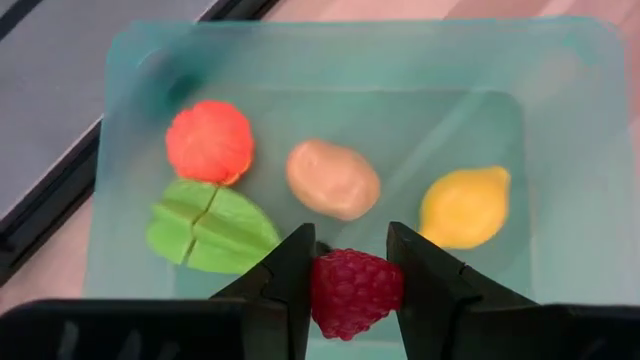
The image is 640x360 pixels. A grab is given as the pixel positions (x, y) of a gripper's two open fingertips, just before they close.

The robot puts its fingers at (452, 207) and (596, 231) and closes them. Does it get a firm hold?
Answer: No

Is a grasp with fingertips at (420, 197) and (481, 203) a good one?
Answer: No

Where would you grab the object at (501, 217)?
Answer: [[439, 160], [462, 265]]

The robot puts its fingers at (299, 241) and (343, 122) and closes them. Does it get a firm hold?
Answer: Yes

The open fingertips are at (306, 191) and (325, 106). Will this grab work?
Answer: No

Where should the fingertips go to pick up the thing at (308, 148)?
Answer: [[313, 231], [348, 138]]

